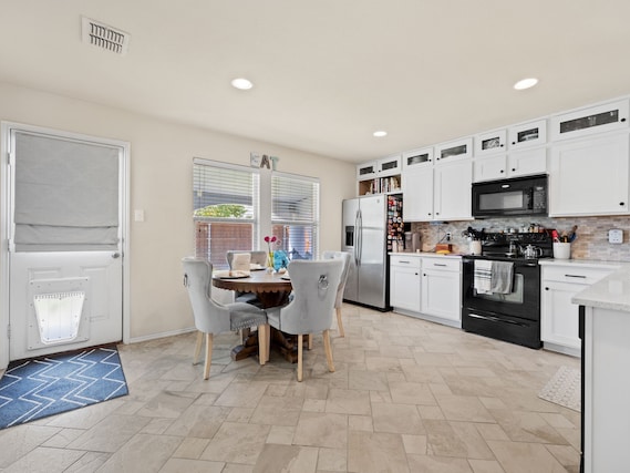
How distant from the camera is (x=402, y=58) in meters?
2.17

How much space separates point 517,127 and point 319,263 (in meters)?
2.86

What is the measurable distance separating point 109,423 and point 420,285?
349 cm

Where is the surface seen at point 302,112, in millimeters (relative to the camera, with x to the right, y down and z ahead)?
(-125, -1284, 3132)

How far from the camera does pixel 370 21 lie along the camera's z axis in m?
1.81

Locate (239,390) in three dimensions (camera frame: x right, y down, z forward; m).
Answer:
(-0.55, 1.12, 2.21)

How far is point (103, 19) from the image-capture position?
182cm

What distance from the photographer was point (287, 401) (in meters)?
2.07

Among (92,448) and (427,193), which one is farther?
(427,193)

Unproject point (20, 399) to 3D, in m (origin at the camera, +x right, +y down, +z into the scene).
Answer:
(-2.01, 1.11, 2.08)

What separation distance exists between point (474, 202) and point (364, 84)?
2110mm

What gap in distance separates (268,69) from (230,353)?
248cm

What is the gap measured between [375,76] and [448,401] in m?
2.48

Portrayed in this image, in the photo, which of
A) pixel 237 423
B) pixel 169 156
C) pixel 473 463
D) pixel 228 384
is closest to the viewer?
pixel 473 463

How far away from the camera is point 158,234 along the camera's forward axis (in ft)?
11.0

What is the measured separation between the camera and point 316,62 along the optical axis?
2239mm

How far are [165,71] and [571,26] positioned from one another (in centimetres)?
278

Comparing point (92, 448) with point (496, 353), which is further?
point (496, 353)

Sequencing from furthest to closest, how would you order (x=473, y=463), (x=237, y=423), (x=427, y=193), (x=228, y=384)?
(x=427, y=193)
(x=228, y=384)
(x=237, y=423)
(x=473, y=463)

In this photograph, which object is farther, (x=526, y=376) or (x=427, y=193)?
(x=427, y=193)

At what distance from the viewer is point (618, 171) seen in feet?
8.94

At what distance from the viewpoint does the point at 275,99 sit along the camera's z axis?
2836mm

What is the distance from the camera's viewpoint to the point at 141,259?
3227mm
